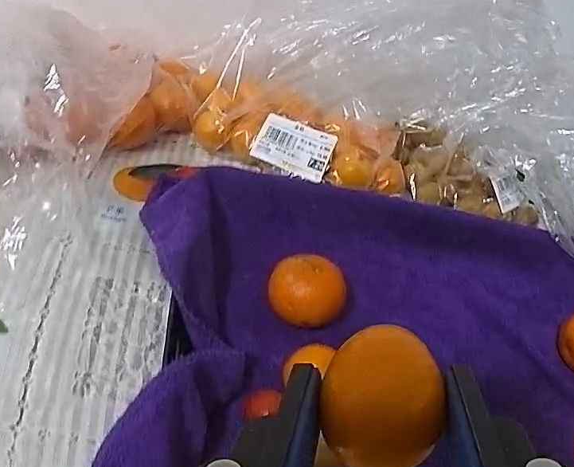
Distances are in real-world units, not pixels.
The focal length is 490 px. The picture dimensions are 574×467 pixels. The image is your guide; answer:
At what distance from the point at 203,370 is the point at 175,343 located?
1.7 centimetres

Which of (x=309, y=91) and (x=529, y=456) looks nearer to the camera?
(x=529, y=456)

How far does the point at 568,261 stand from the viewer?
32.5 centimetres

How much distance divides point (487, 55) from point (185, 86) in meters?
0.249

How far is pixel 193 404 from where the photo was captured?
0.635 feet

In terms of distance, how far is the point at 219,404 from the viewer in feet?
0.702

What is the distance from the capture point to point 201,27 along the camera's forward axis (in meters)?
0.405

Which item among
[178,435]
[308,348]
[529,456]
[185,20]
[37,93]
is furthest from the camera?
[185,20]

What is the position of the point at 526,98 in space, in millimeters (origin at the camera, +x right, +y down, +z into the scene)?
(191, -113, 354)

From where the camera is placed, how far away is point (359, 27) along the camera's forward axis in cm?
36.3

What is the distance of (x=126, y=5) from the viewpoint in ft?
1.274

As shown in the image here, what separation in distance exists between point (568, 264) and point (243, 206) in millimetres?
242

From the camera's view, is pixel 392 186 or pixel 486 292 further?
pixel 392 186

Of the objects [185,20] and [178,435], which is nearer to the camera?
[178,435]

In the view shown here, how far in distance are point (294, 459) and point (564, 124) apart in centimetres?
36.8

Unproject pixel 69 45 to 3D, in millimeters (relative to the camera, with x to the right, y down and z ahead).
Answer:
(-153, -126, 294)

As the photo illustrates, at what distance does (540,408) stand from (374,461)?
0.204m

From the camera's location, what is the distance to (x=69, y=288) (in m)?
0.252

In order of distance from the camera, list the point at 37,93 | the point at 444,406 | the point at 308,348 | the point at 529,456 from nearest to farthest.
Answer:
the point at 529,456
the point at 444,406
the point at 308,348
the point at 37,93

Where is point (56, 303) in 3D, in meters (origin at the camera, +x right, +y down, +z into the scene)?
(-0.127, 0.036, 0.244)

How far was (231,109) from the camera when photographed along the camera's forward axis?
14.22 inches

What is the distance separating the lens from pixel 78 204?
0.295 metres

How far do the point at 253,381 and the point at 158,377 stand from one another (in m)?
0.058
